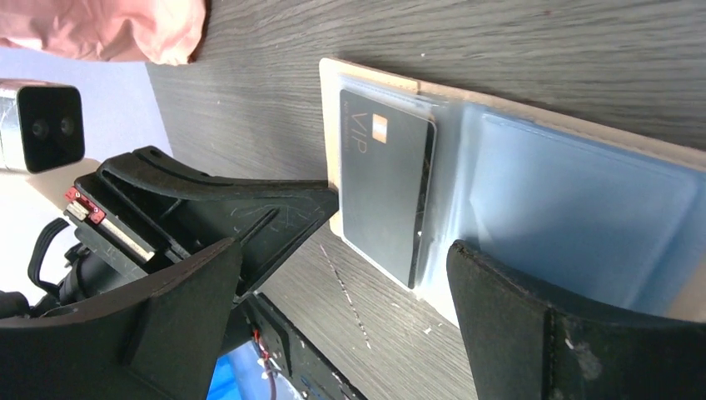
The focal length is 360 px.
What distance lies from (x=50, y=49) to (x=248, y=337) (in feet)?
1.207

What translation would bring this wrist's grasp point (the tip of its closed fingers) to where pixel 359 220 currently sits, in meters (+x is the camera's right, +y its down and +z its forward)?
(0.009, -0.010, 0.036)

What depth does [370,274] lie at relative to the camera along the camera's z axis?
0.712 feet

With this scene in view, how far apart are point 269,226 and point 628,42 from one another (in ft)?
0.548

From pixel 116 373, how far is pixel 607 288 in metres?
0.123

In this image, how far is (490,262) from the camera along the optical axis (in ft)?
0.376

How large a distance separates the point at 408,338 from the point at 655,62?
0.171 metres

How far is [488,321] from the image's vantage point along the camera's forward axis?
107mm

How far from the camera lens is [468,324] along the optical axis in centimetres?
12.5

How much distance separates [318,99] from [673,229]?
0.160 m

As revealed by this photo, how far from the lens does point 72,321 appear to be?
0.063 meters

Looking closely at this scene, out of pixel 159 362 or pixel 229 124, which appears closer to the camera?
pixel 159 362

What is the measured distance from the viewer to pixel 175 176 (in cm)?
20.1

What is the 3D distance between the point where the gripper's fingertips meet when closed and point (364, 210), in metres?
0.034

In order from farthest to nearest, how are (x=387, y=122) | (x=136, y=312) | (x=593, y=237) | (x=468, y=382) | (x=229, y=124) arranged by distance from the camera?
(x=229, y=124) → (x=468, y=382) → (x=387, y=122) → (x=593, y=237) → (x=136, y=312)

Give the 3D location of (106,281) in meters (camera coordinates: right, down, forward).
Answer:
(-0.130, 0.041, 0.191)

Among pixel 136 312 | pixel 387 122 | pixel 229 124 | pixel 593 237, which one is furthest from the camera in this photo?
pixel 229 124

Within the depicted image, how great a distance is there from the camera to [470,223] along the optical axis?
132 millimetres

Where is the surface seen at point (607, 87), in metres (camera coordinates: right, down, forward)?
(0.067, -0.030, 0.092)

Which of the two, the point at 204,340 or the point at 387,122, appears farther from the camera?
the point at 387,122

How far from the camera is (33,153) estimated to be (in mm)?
173

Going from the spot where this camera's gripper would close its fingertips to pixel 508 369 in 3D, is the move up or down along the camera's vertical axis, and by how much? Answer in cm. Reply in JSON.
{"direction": "down", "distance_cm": 2.5}

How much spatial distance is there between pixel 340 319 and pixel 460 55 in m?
0.208

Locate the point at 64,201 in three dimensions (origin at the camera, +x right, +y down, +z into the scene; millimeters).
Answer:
(-138, -2, 173)

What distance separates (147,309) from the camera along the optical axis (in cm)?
8.2

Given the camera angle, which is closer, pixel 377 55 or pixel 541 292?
pixel 541 292

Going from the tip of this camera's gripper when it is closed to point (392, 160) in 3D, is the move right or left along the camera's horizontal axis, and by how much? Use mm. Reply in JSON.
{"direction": "right", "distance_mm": 21}
